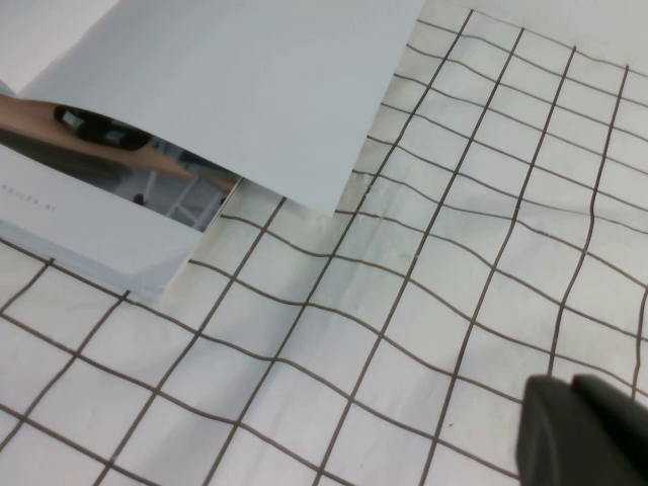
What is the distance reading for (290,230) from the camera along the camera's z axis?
38.4cm

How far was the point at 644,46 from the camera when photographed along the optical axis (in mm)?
544

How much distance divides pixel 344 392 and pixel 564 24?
420 millimetres

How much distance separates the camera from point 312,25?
0.47 meters

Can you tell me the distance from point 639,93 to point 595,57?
52 millimetres

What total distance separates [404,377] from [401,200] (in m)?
0.13

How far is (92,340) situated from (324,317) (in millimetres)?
124

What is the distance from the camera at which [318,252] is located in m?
0.38

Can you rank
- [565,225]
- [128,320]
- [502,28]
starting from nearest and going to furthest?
[128,320] < [565,225] < [502,28]

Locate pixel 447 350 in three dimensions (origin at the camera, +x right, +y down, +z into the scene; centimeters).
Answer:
(7.1, 5.3, 35.0)

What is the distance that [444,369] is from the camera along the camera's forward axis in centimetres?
34.4

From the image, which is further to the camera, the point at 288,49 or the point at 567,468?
the point at 288,49

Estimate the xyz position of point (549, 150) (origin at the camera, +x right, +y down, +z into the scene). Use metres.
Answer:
(0.172, -0.081, 0.467)

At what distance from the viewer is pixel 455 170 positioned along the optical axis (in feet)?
1.44

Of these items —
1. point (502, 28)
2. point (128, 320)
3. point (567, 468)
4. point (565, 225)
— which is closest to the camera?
point (567, 468)

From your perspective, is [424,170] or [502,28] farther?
[502,28]

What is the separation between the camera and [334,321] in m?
0.35

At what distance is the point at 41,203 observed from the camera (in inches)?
14.11

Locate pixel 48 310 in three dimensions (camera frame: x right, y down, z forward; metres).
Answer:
(-0.146, 0.028, 0.331)

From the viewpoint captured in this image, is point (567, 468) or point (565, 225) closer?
point (567, 468)

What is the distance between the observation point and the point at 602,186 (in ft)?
1.48

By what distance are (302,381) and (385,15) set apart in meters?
0.32

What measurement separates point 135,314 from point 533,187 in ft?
0.93
